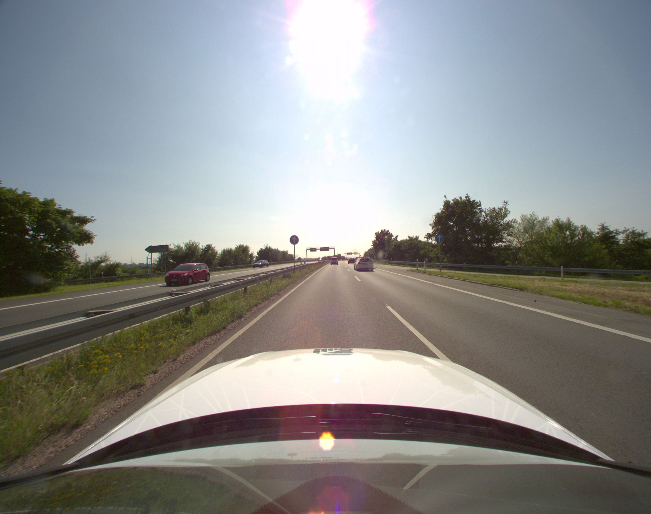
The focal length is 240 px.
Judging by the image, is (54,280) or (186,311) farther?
(54,280)

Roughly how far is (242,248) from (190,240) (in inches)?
589

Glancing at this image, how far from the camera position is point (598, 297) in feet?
28.9

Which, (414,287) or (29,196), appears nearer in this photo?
(414,287)

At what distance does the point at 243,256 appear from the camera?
5649 centimetres

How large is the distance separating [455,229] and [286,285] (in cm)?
2726

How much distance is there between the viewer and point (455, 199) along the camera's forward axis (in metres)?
34.7

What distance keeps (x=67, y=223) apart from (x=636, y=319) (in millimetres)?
26136

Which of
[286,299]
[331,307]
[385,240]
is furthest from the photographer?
[385,240]

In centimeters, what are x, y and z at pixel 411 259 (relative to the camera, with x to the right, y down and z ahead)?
(1556, 44, 4385)

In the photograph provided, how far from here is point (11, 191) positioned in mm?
14999

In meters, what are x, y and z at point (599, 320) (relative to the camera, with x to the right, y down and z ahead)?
(6.13, 1.41, 5.36)

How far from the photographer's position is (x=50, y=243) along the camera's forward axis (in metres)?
17.1

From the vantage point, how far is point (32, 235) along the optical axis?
15803 millimetres

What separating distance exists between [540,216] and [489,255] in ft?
49.7

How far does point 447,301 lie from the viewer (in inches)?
313

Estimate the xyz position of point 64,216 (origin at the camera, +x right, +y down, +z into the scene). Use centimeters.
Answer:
(-1700, -260, 1621)

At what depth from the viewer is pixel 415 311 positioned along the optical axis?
6633 millimetres

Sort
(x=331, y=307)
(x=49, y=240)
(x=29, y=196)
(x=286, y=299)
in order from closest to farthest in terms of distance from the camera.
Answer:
(x=331, y=307) < (x=286, y=299) < (x=29, y=196) < (x=49, y=240)

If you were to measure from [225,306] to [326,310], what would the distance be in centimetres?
274

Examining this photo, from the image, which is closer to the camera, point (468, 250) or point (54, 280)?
point (54, 280)

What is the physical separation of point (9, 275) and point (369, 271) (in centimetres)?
2508

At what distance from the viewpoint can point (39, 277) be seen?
51.7 feet
